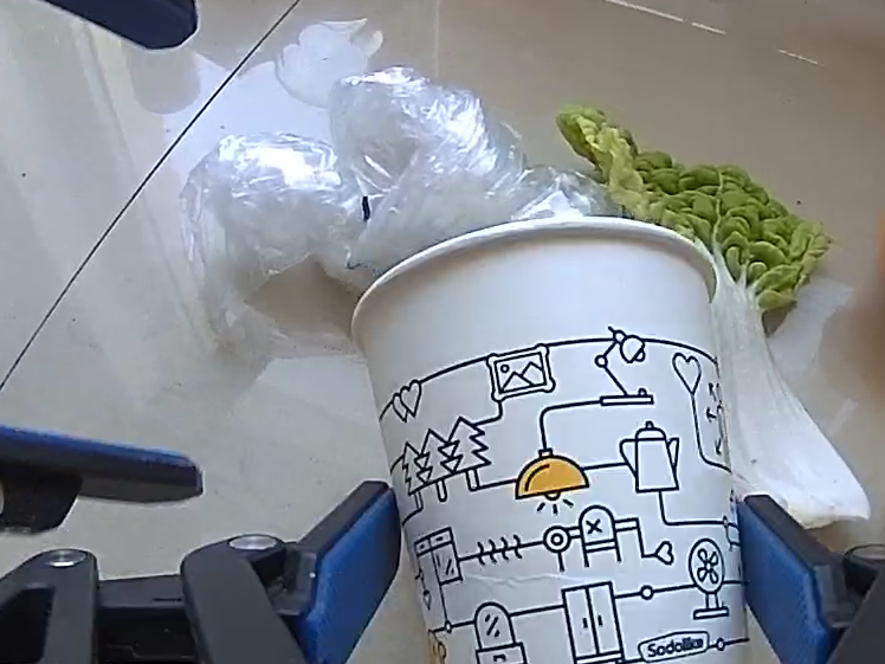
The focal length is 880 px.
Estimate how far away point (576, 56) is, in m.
0.31
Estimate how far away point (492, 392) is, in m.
0.12
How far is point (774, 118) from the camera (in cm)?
30.2
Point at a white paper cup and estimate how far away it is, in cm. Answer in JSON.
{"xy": [563, 414], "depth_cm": 12.1}
